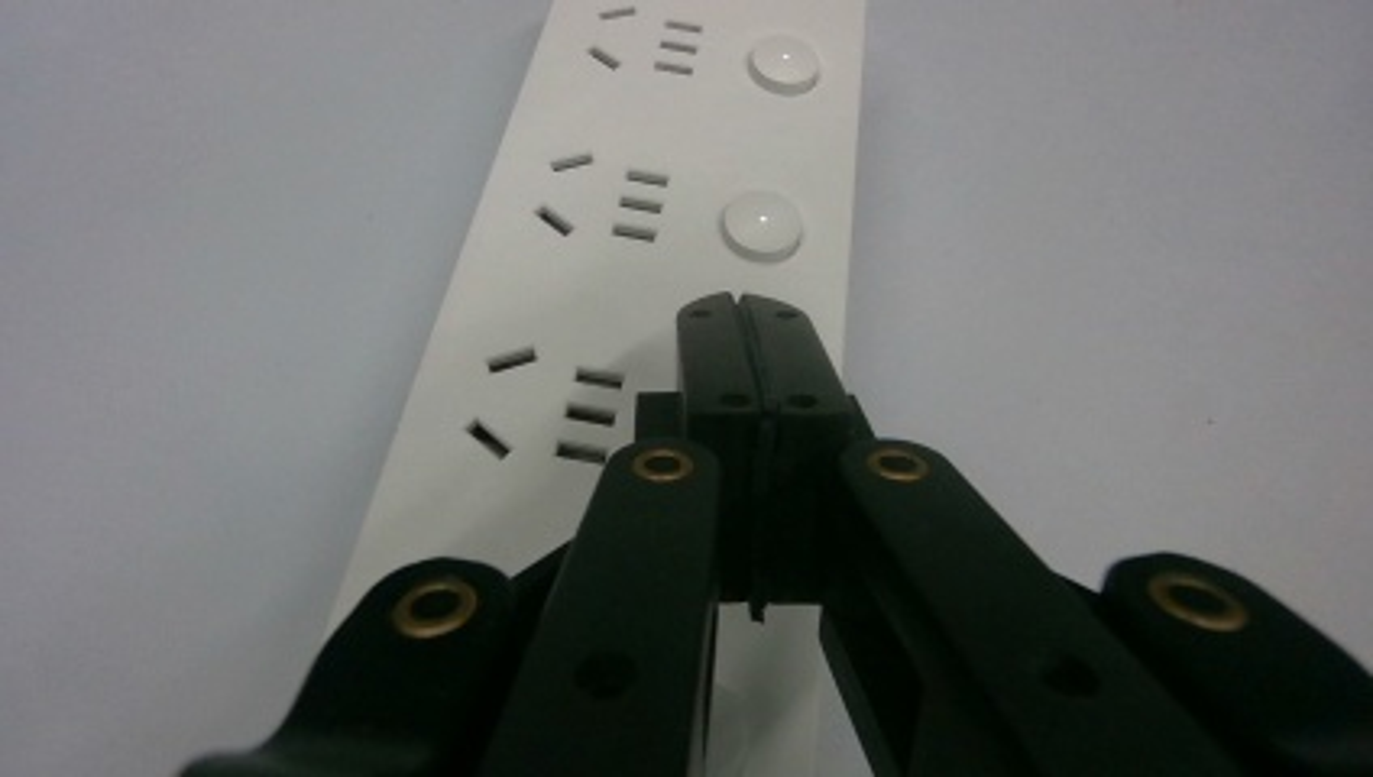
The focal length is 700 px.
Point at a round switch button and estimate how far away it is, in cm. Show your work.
Pixel: (762, 221)
Endpoints: (723, 226), (801, 226)
Apparent size = 801 − 723 = 78 px
True size ≈ 1.4 cm
Depth = focal length × true size ÷ apparent size = 700 × 1.4 ÷ 78 = 12.6 cm
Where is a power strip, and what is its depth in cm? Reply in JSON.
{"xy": [649, 244], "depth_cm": 12.6}
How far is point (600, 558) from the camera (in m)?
0.06
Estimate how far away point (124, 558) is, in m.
0.12
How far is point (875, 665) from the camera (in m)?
0.07
